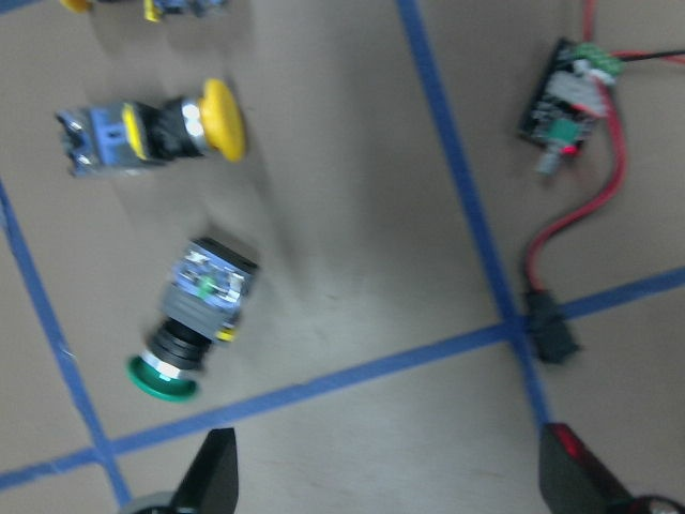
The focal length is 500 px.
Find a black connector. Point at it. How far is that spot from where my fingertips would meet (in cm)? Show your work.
Where the fingertips would meet: pixel (383, 437), depth ≈ 16.0 cm
Black connector: pixel (548, 329), depth ≈ 27.0 cm
Forward = object depth − fingertip depth = 27.0 − 16.0 = 11.0 cm
Right of the fingertips ≈ 9.8 cm
Down from the fingertips ≈ -1.9 cm
Distance = √(forward² + right² + down²) = √(11.0² + 9.8² + (-1.9)²) = 14.9 cm
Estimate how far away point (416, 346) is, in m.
0.282
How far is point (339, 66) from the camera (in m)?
0.262
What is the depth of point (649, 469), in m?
0.287
